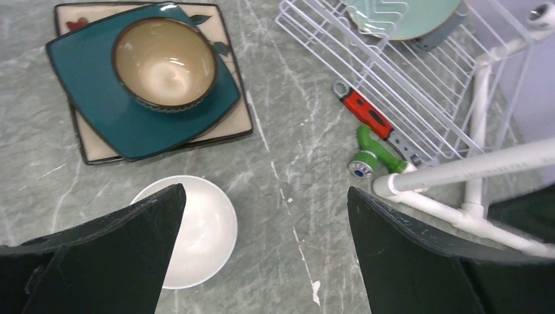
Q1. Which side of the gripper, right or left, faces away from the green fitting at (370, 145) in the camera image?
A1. left

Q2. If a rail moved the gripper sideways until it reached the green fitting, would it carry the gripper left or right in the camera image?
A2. right

